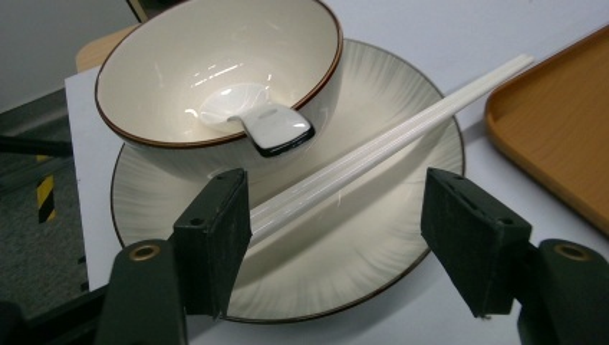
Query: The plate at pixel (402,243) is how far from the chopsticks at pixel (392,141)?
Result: 4.7 centimeters
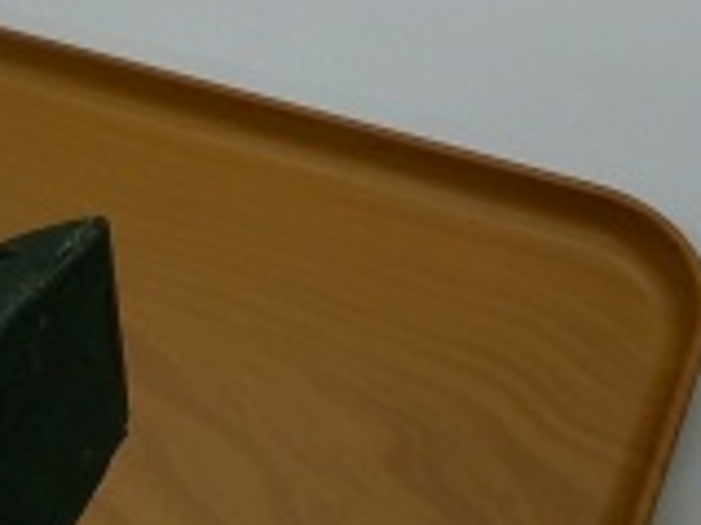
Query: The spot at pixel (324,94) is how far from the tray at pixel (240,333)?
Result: 8.5 centimeters
